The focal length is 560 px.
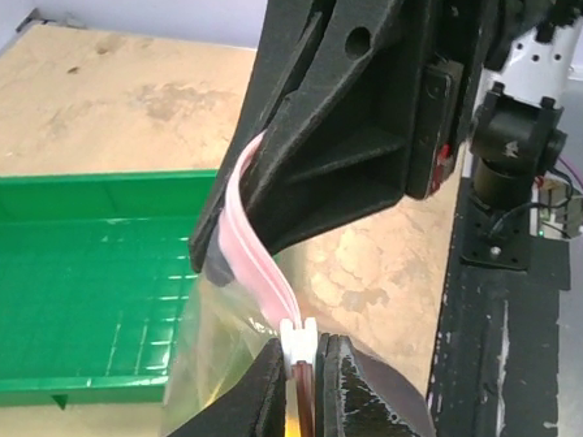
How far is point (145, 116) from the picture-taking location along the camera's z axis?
0.778 m

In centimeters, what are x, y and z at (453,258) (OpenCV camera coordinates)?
(17.1, 4.2, 57.5)

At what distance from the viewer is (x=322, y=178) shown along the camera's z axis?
7.48 inches

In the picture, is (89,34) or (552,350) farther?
(89,34)

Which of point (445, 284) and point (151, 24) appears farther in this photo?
point (151, 24)

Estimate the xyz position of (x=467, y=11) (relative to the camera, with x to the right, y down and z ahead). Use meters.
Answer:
(0.056, -0.065, 0.176)

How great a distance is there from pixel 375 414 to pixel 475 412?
1.385 feet

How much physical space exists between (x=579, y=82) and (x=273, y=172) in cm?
73.8

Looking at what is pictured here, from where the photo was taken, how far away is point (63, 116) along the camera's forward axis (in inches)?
31.09

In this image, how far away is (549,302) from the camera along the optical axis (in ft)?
1.720

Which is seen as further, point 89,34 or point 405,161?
point 89,34

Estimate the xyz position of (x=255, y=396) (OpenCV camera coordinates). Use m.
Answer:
(-0.006, 0.031, 0.098)

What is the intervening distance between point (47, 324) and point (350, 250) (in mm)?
311

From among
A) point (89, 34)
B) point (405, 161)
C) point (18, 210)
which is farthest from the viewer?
point (89, 34)

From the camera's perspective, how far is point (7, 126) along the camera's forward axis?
78.3 cm

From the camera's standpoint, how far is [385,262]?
0.582 metres

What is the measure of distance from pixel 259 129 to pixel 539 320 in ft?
1.445

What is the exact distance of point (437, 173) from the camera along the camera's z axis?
0.200 m

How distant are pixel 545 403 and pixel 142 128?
0.584 m

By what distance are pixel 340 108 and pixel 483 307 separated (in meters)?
0.411

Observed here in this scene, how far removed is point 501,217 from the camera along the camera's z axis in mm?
582

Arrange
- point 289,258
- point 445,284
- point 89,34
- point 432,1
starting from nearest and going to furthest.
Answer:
point 432,1 < point 445,284 < point 289,258 < point 89,34

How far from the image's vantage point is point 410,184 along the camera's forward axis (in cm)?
20.2
